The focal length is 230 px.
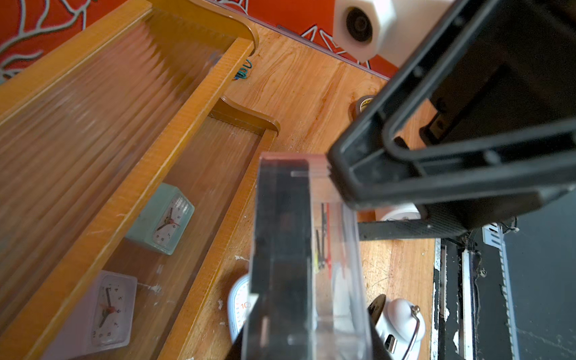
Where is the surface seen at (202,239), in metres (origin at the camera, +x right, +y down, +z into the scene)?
(-0.111, 0.072, 0.312)

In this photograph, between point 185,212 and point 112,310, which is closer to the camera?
point 112,310

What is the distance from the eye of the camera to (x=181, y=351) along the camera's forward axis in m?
0.239

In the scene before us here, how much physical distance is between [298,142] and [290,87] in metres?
0.138

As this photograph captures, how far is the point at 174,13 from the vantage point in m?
0.273

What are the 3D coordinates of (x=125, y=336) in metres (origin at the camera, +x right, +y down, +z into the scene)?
(-0.155, 0.141, 0.235)

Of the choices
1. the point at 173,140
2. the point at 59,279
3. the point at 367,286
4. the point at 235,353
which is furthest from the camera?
the point at 367,286

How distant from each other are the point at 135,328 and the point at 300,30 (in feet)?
2.213

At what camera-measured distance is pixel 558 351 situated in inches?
11.67

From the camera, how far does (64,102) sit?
0.198m

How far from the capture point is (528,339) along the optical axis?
0.300 metres

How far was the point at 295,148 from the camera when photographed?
40.0cm

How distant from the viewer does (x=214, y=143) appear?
1.251 feet

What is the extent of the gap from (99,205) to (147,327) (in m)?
0.166

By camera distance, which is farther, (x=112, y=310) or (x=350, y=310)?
(x=112, y=310)

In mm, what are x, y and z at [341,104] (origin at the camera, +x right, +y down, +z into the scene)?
(117, -151, 471)

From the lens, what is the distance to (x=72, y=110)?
0.196m

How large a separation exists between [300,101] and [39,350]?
0.431 m

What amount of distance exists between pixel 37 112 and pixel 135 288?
0.577ft

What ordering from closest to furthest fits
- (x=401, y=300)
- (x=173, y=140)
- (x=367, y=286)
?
1. (x=173, y=140)
2. (x=401, y=300)
3. (x=367, y=286)

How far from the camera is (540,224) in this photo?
394 millimetres

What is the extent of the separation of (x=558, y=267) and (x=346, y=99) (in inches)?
18.56

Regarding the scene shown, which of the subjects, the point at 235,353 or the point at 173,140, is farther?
the point at 173,140
